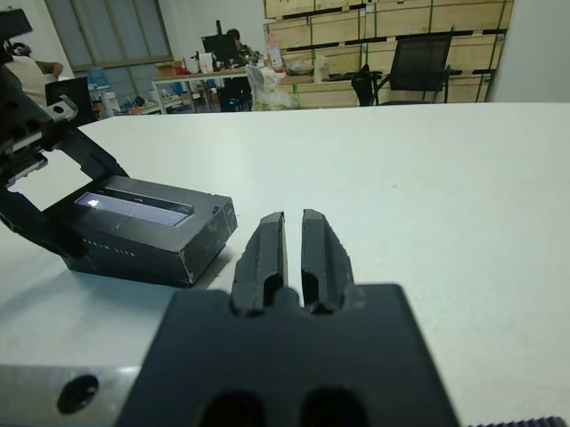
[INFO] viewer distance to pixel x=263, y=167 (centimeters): 33.7
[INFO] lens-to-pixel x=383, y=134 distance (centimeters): 40.7
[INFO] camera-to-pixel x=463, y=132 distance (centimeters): 38.2
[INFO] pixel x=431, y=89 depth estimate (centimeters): 199.0
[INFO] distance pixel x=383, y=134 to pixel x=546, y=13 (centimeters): 224.7
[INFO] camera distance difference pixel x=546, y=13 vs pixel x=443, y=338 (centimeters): 144.6
